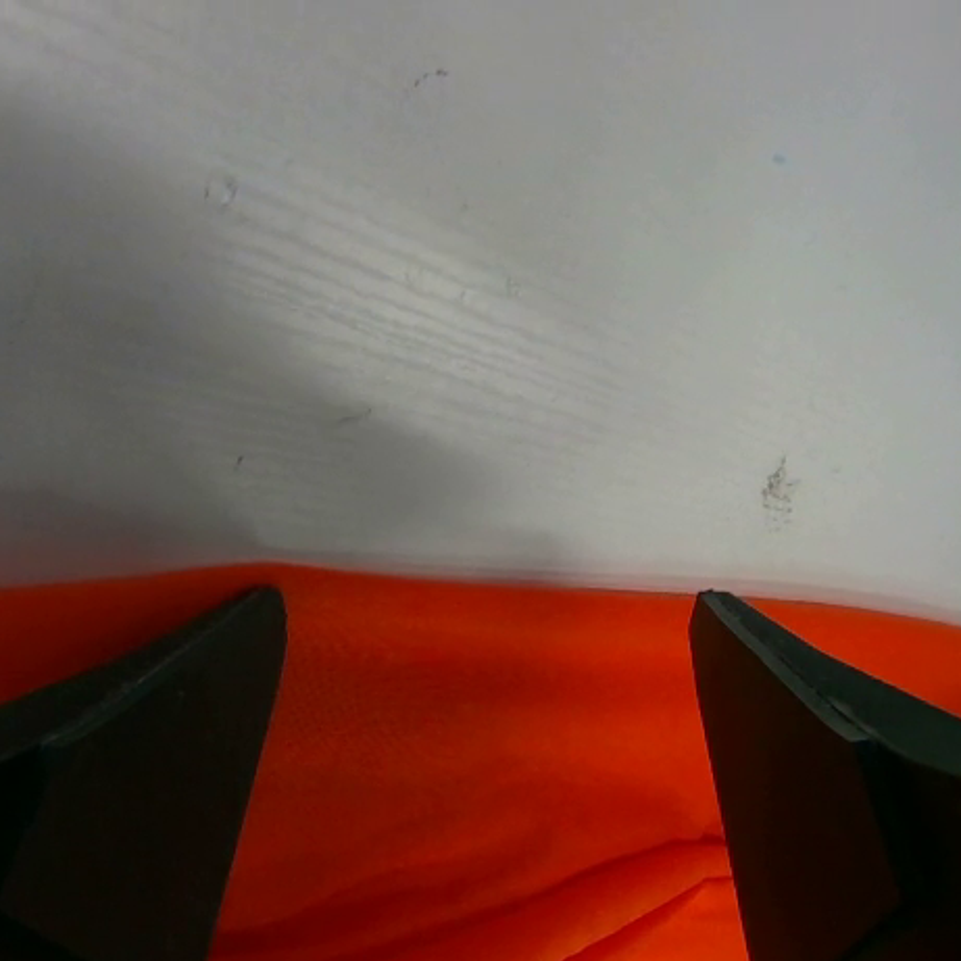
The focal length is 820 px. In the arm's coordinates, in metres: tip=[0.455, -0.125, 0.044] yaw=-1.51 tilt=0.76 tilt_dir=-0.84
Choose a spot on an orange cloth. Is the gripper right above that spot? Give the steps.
Orange cloth: at (486, 822)
Spot straight below the gripper: (418, 557)
Offset right in the picture ≈ 0.010 m
Offset up in the picture ≈ -0.072 m
Picture right, in the arm's axes = (cos(yaw), sin(yaw)) = (cos(-1.51), sin(-1.51)) = (0.061, -0.998)
Picture up, in the arm's axes = (-sin(yaw), cos(yaw)) = (0.998, 0.061)
Move = offset right × picture right + offset up × picture up = 0.010 × (0.061, -0.998) + (-0.072) × (0.998, 0.061) = (-0.071, -0.014) m
Target = tip + move = (0.455, -0.125) + (-0.071, -0.014) = (0.384, -0.139) m
Distance to move = √((-0.071)² + (-0.014)²) = 0.072 m
Lined up (within 0.02 m)? 0.072 ≥ 0.02, so no
